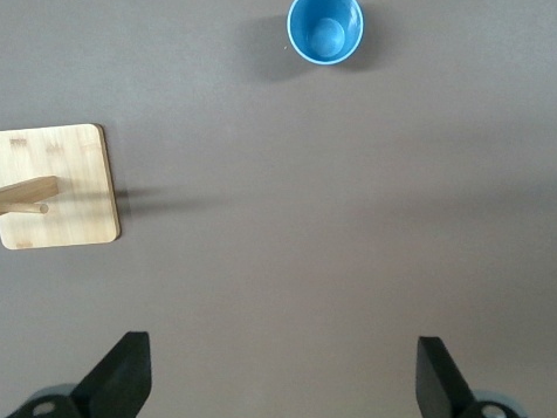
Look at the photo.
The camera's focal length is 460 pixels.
* **depth at the point at (61, 305):** 66.9 centimeters
* **the cup at (325, 24) depth value:** 54.5 centimeters
* **estimated 3D distance, the point at (6, 41) to the point at (49, 204):** 21.2 centimeters
* **measured depth of the point at (49, 204):** 62.2 centimeters
* **camera range to the point at (412, 360):** 64.9 centimeters
* **viewer distance to the point at (234, 122):** 58.8 centimeters
